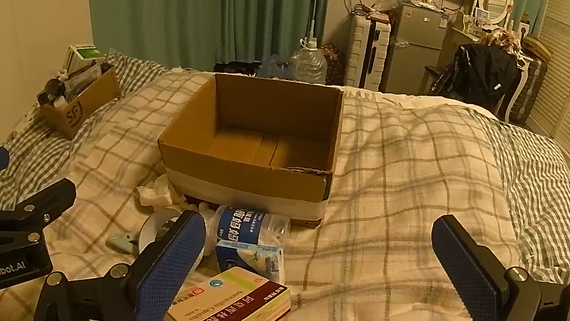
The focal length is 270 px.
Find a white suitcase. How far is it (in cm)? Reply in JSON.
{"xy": [368, 47], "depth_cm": 191.3}
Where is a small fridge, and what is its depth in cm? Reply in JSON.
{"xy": [417, 39], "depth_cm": 189.7}
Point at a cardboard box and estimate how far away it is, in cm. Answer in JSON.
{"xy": [250, 142], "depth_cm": 47.0}
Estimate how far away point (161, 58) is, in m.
1.333
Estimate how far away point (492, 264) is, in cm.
6.6
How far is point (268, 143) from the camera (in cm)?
47.4
